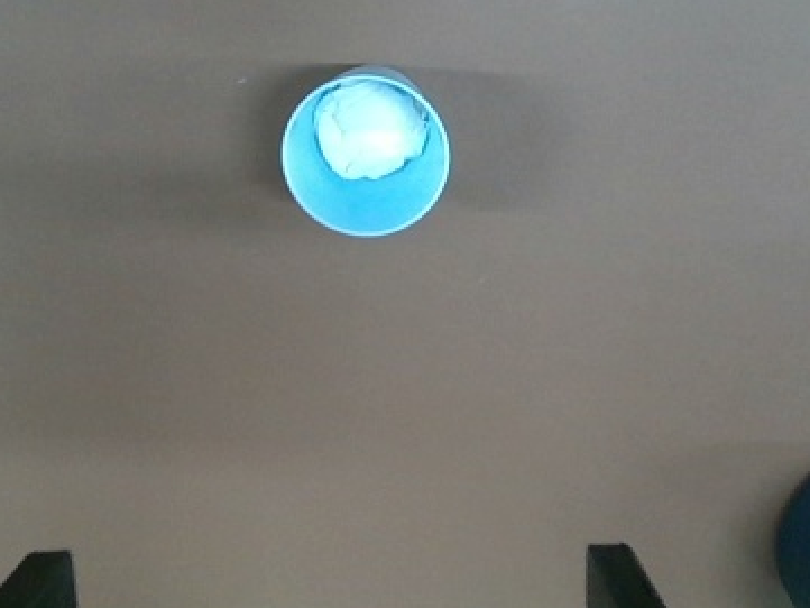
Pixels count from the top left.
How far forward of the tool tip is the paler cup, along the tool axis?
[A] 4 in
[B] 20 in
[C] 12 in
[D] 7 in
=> C
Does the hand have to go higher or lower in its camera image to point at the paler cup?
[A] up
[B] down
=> A
